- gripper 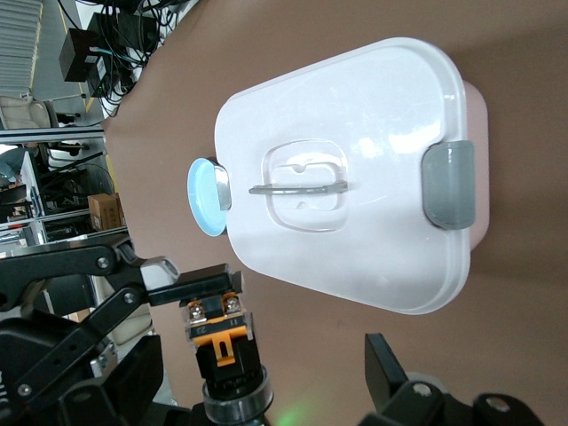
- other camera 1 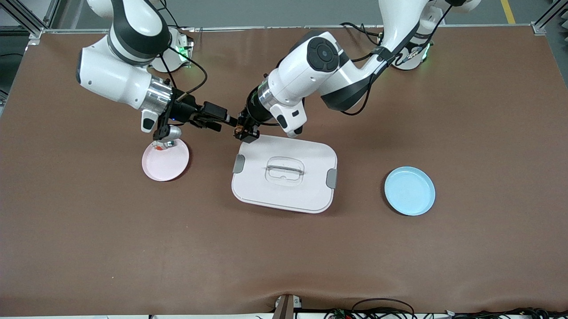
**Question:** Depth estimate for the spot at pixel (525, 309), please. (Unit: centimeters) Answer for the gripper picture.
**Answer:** 37.0 cm.

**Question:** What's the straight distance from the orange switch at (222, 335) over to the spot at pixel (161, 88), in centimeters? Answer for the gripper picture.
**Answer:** 78.3 cm.

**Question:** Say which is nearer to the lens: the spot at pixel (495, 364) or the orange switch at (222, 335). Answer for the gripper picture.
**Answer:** The orange switch at (222, 335).

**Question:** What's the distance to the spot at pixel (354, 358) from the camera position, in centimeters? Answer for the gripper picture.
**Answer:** 56.6 cm.

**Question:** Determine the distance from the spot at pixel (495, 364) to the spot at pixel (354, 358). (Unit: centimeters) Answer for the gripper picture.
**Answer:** 22.0 cm.

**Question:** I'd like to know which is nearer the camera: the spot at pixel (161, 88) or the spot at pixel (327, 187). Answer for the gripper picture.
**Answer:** The spot at pixel (327, 187).

